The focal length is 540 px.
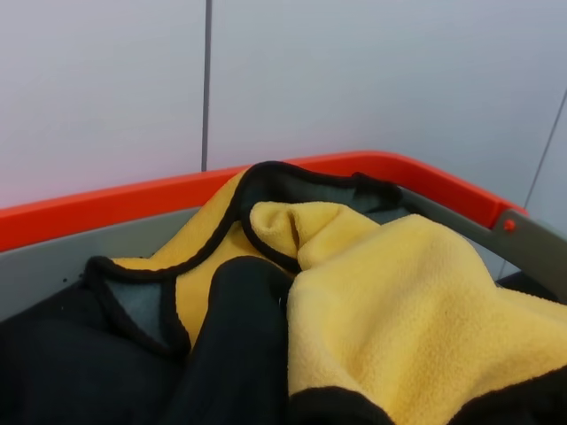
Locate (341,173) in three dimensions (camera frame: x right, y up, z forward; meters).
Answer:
(0.055, 0.035, 0.466)

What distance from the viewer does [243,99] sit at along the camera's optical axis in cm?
40.1

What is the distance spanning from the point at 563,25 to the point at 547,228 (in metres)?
0.306

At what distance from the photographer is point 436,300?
237mm

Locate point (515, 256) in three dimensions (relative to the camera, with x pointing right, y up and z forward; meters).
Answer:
(0.179, -0.031, 0.411)

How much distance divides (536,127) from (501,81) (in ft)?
0.354

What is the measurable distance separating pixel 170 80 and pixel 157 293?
0.142m

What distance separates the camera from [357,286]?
25.9 cm

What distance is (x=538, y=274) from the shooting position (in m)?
0.399

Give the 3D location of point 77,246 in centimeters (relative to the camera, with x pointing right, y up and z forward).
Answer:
(-12.6, -2.0, 34.2)

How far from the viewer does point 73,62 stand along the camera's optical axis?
32.3 cm

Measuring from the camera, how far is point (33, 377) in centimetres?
25.4

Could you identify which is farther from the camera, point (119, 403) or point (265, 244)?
point (265, 244)

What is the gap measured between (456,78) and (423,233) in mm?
293

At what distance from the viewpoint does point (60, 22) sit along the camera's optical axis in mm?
310

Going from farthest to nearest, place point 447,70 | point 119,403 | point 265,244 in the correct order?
point 447,70, point 265,244, point 119,403

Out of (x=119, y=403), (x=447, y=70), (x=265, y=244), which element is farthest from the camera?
(x=447, y=70)

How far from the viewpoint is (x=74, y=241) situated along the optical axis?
0.340 metres

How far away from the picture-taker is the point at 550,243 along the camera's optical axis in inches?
15.36

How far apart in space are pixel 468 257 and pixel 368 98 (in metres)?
0.247

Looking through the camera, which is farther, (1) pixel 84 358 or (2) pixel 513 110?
(2) pixel 513 110

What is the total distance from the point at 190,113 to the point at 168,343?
0.164 metres

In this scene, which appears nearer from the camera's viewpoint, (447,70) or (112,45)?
(112,45)
